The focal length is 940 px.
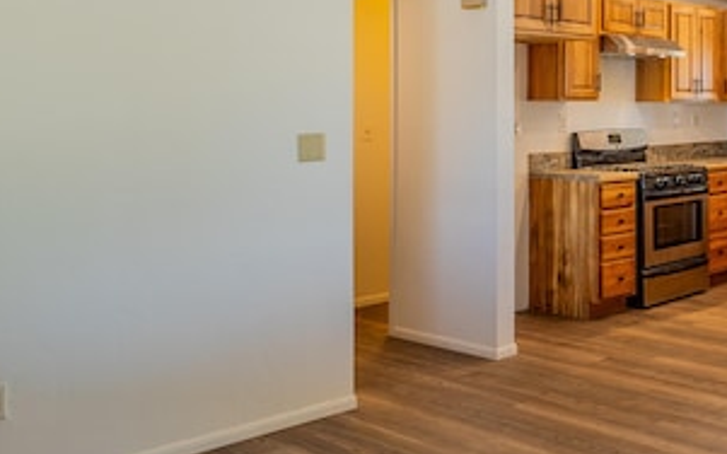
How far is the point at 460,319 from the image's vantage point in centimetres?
531

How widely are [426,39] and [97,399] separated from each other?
9.26 feet

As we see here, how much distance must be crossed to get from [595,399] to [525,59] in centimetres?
278

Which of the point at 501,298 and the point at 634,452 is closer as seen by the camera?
the point at 634,452

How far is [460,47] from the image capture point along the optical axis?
5.13 meters

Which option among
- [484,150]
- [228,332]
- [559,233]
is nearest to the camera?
[228,332]

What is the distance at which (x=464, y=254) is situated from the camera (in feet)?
17.1

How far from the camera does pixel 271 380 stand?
160 inches

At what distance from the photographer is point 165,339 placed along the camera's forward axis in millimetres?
3690

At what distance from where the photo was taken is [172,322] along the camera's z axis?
3.70m

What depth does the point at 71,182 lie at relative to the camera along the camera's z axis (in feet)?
11.1

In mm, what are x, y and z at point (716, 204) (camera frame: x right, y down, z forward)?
(2759, -181, 7271)

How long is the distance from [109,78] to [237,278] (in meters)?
0.97

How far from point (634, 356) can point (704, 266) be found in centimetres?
215

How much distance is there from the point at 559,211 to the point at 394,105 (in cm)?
142

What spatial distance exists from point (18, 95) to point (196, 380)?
1313mm

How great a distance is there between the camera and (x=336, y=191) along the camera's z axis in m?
4.23

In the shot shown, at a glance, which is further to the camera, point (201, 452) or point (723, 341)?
point (723, 341)

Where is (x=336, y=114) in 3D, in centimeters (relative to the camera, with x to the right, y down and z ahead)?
(-12, -51, 419)

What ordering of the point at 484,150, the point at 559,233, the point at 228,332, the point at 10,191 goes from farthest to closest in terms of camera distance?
the point at 559,233 > the point at 484,150 > the point at 228,332 > the point at 10,191

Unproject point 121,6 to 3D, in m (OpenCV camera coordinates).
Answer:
(-0.89, -0.82, 3.46)

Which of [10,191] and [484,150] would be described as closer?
[10,191]

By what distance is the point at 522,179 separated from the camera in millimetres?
6306
